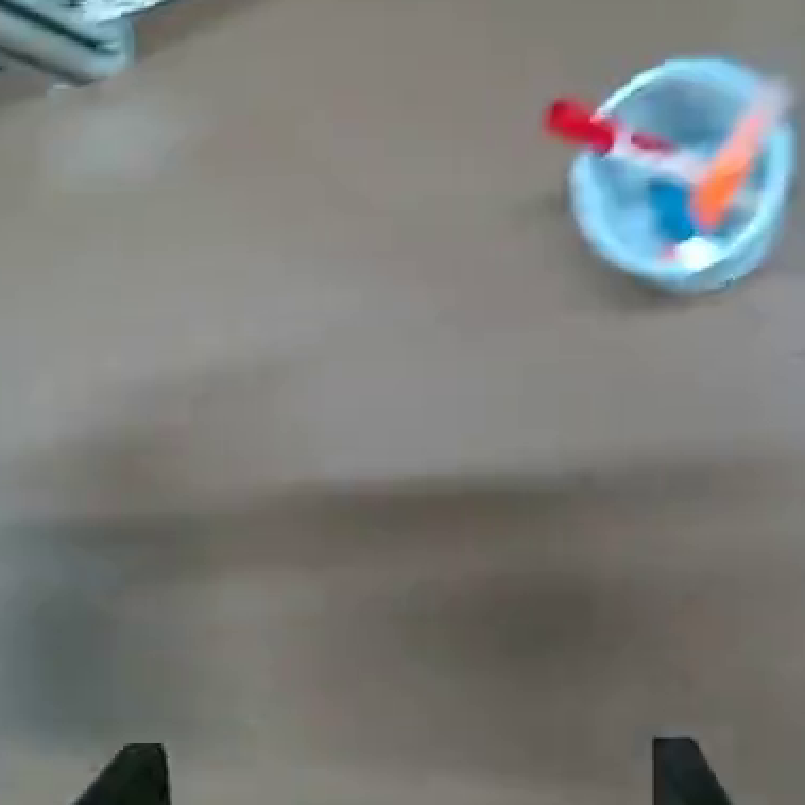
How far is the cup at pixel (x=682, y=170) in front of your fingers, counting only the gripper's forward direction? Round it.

0.24 m

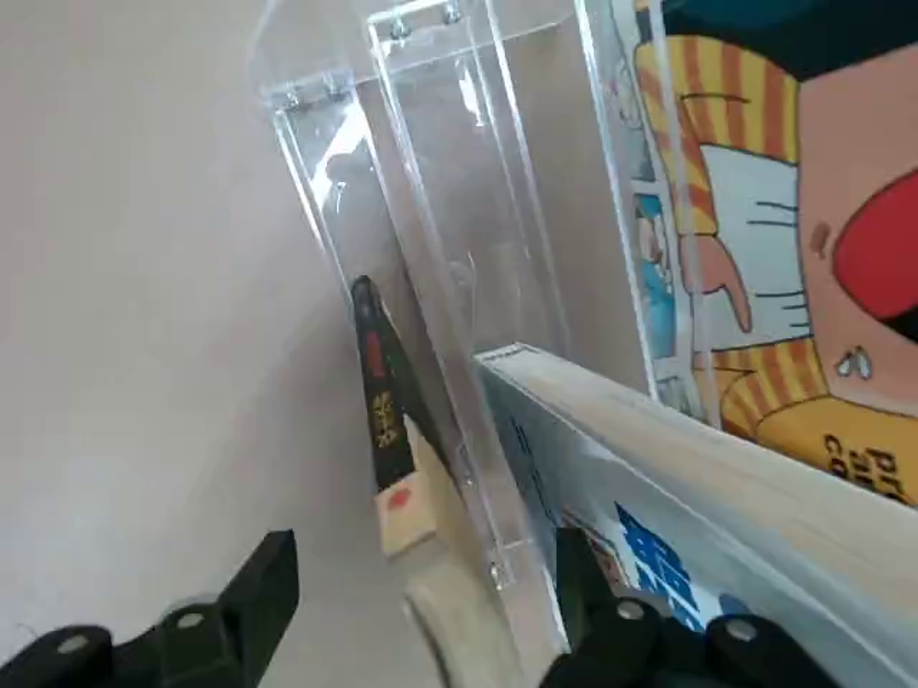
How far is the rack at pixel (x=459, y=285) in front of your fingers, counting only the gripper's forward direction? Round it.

0.18 m

